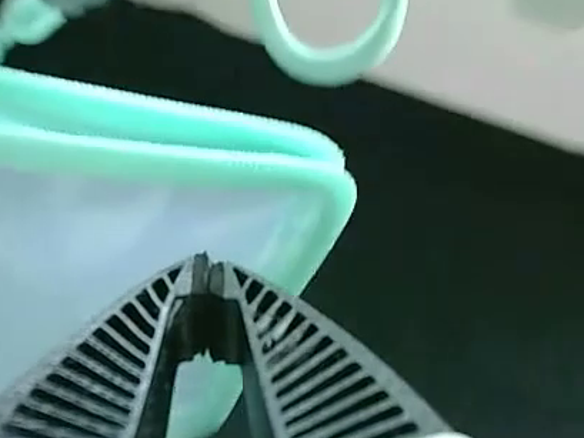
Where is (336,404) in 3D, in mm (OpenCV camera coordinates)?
(6, 27, 94)

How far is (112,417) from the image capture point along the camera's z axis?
93 millimetres

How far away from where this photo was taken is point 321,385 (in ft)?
0.323

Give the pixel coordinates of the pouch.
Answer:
(46, 251)

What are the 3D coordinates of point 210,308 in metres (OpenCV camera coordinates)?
(-0.016, 0.018, 0.127)

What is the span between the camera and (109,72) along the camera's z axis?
576mm

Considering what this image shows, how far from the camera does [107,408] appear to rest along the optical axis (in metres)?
0.096

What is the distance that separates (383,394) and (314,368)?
0.037ft

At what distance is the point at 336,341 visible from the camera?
10.8 cm

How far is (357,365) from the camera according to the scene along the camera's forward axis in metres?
0.102

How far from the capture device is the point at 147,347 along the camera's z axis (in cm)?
11.0

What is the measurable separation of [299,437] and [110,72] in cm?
53.9

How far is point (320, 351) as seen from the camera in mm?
106
